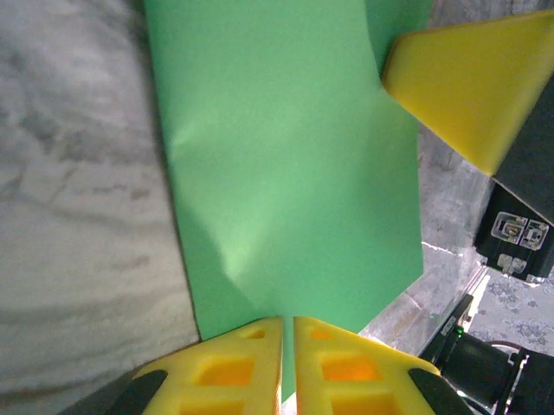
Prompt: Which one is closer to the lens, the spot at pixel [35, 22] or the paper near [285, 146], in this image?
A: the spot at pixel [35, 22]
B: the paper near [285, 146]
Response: A

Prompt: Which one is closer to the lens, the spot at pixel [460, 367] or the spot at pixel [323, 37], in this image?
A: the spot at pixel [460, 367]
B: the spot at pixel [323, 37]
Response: B

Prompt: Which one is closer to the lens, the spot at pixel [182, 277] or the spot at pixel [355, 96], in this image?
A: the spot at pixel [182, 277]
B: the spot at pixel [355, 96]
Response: A

